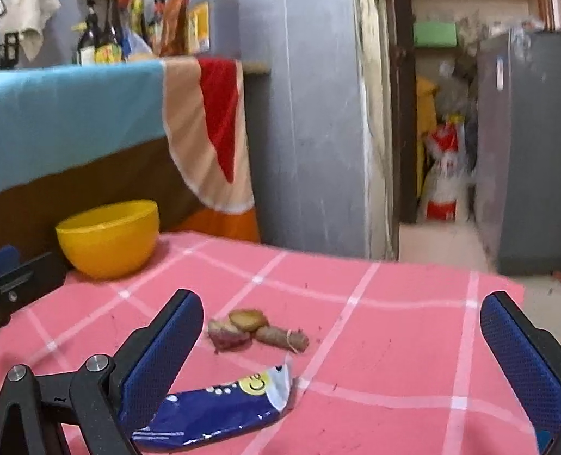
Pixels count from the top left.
Camera-to-point (333, 380) range?
=> approx. 21.2 cm
Estimate the distance between the camera and the wrapper @ (216, 412).
=> approx. 18.6 cm
What's the camera depth reading for the scraps @ (254, 330)?
=> approx. 26.3 cm
Check whether the distance from the camera to the bowl @ (109, 238) is below 21 cm. (yes/no)
=> no
From where this photo was taken, how far away is point (452, 265)?
=> approx. 115.6 cm
Give me the range from the camera to point (137, 154).
=> approx. 44.7 cm
